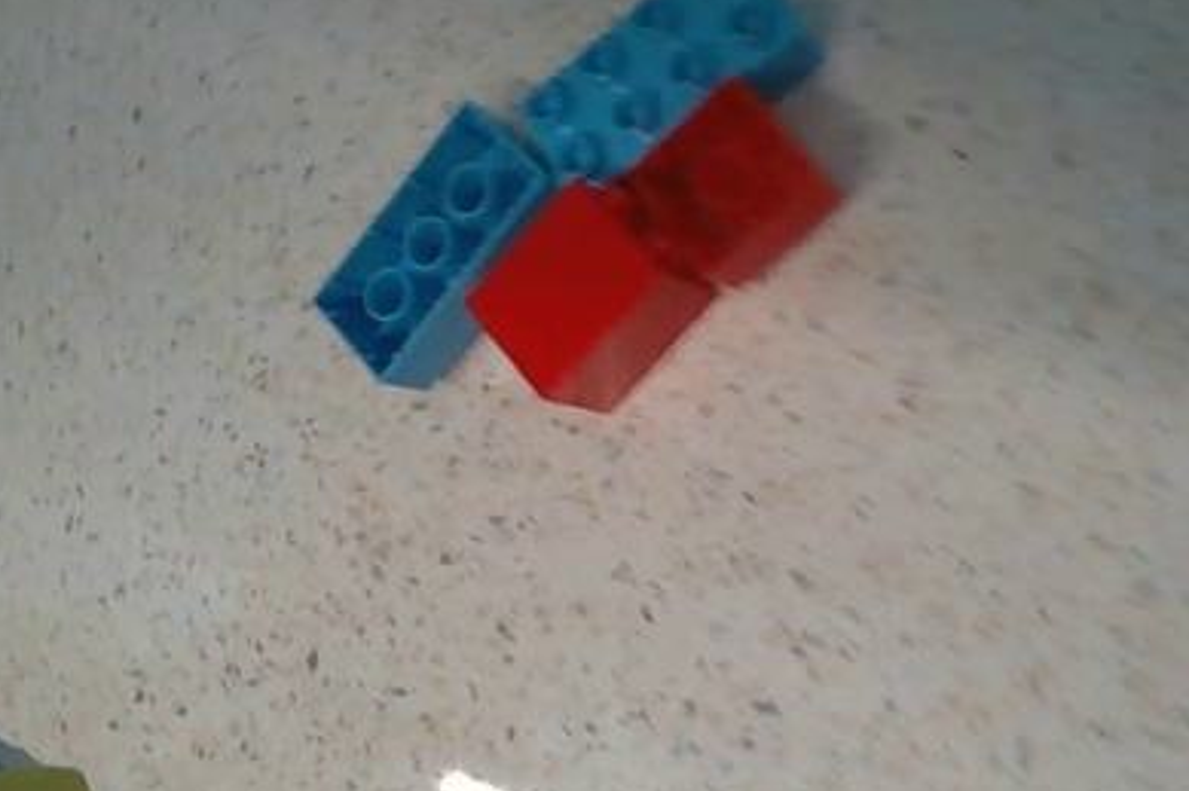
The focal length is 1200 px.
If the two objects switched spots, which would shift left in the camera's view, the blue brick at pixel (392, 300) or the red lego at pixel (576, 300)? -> The red lego.
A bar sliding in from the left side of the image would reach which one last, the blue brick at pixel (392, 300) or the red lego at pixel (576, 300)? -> The red lego.
